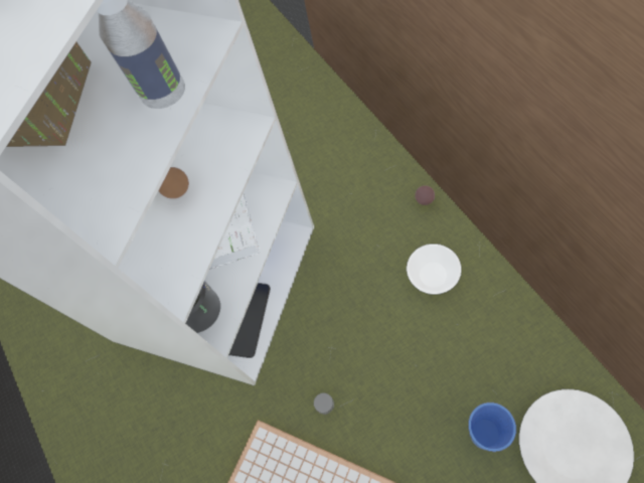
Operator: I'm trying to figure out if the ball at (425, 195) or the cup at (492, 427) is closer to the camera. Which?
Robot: cup
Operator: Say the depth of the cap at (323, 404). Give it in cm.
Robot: 96.9
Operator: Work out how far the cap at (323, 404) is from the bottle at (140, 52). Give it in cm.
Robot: 65.0
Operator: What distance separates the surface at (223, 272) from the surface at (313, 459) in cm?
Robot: 34.5
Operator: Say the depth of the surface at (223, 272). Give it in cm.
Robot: 92.0
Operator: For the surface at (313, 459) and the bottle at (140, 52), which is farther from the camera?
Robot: surface at (313, 459)
